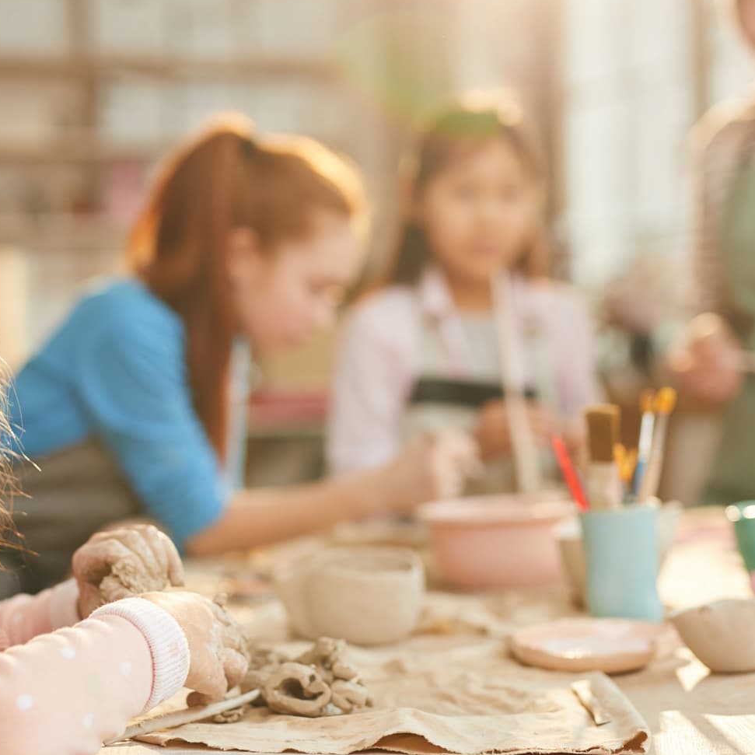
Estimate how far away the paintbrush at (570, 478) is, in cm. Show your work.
Opposite edges: (554, 435), (585, 511)
Actual span across the view ~ 6.9 cm
Apparent span = sqrt((585 - 554)**2 + (511 - 435)**2) = 82 px
Focal length ~ 1250 px
Distance from the camera = focal length * actual span / apparent span = 1250 * 6.9 / 82 = 105.2 cm
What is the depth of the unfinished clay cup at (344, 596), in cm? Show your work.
Opposite edges: (281, 596), (424, 596)
Actual span across the view ~ 11.5 cm
Apparent span = 424 - 281 = 143 px
Distance from the camera = focal length * actual span / apparent span = 1250 * 11.5 / 143 = 100.5 cm
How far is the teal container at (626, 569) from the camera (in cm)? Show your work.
Opposite edges: (627, 505), (627, 618)
Actual span across the view ~ 9.3 cm
Apparent span = 618 - 505 = 113 px
Distance from the camera = focal length * actual span / apparent span = 1250 * 9.3 / 113 = 102.9 cm
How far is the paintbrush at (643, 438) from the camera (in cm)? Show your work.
Opposite edges: (651, 388), (635, 502)
Actual span across the view ~ 9.7 cm
Apparent span = sqrt((651 - 635)**2 + (502 - 388)**2) = 115 px
Distance from the camera = focal length * actual span / apparent span = 1250 * 9.7 / 115 = 105.4 cm
